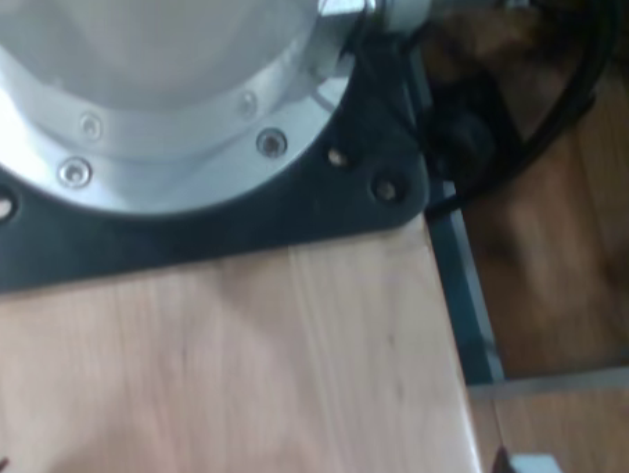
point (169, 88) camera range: 16 cm
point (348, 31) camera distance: 20 cm
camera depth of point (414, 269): 26 cm
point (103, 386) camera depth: 23 cm
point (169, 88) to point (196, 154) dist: 4 cm
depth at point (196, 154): 20 cm
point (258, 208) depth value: 23 cm
